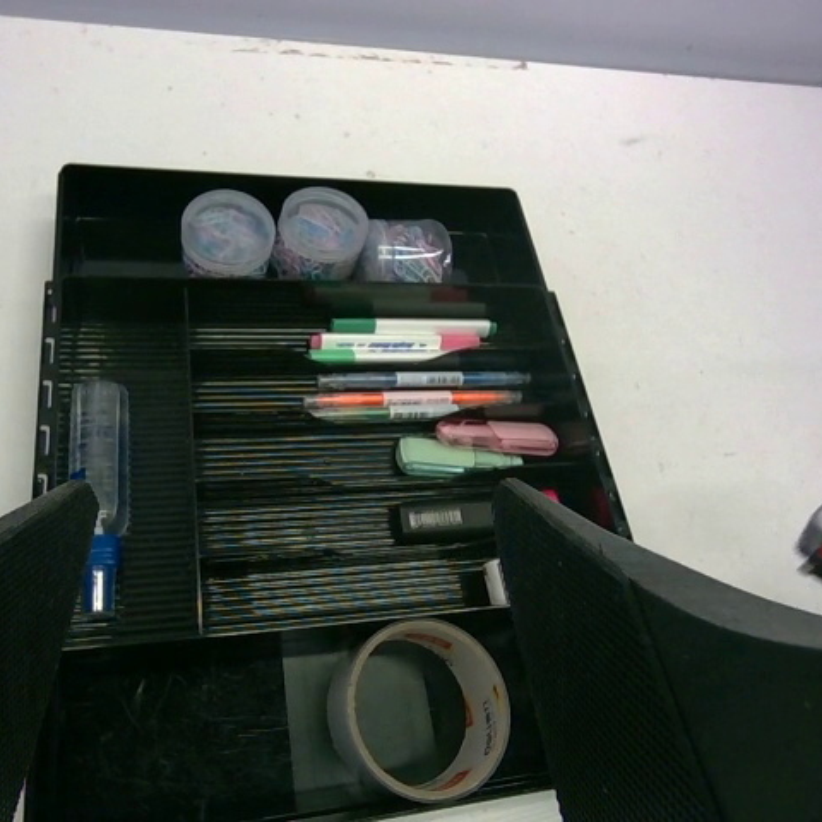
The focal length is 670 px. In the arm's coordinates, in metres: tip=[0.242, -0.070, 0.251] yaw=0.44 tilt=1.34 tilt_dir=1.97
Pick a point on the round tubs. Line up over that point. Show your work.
Round tubs: at (228, 233)
Going straight down, the gripper lands at: (220, 673)
Gap right in the image ≈ -0.017 m
Gap up in the image ≈ 0.257 m
Image right, in the arm's axes = (cos(yaw), sin(yaw)) = (cos(0.44), sin(0.44)) = (0.905, 0.426)
Image up, in the arm's axes = (-sin(yaw), cos(yaw)) = (-0.426, 0.905)
Move = gap right · image right + gap up · image up = -0.017 · (0.905, 0.426) + 0.257 · (-0.426, 0.905) = (-0.125, 0.225) m
New position = tip + move = (0.242, -0.070) + (-0.125, 0.225) = (0.117, 0.155) m
Distance to move = √((-0.125)² + 0.225²) = 0.257 m
Already lined up (within 0.02 m)? 0.257 ≥ 0.02, so no
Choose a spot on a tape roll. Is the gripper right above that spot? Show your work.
Tape roll: at (351, 716)
Going straight down, the gripper lands at: (220, 673)
Gap right in the image ≈ 0.062 m
Gap up in the image ≈ -0.024 m
Image right, in the arm's axes = (cos(yaw), sin(yaw)) = (cos(0.44), sin(0.44)) = (0.905, 0.426)
Image up, in the arm's axes = (-sin(yaw), cos(yaw)) = (-0.426, 0.905)
Move = gap right · image right + gap up · image up = 0.062 · (0.905, 0.426) + (-0.024) · (-0.426, 0.905) = (0.066, 0.005) m
New position = tip + move = (0.242, -0.070) + (0.066, 0.005) = (0.308, -0.065) m
Distance to move = √(0.066² + 0.005²) = 0.066 m
Lined up (within 0.02 m)? 0.066 ≥ 0.02, so no
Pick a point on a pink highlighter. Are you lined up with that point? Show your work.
Pink highlighter: at (497, 437)
Going straight down, the gripper lands at: (220, 673)
Gap right in the image ≈ 0.165 m
Gap up in the image ≈ 0.143 m
Image right, in the arm's axes = (cos(yaw), sin(yaw)) = (cos(0.44), sin(0.44)) = (0.905, 0.426)
Image up, in the arm's axes = (-sin(yaw), cos(yaw)) = (-0.426, 0.905)
Move = gap right · image right + gap up · image up = 0.165 · (0.905, 0.426) + 0.143 · (-0.426, 0.905) = (0.088, 0.200) m
New position = tip + move = (0.242, -0.070) + (0.088, 0.200) = (0.330, 0.130) m
Distance to move = √(0.088² + 0.200²) = 0.219 m
Lined up (within 0.02 m)? 0.219 ≥ 0.02, so no
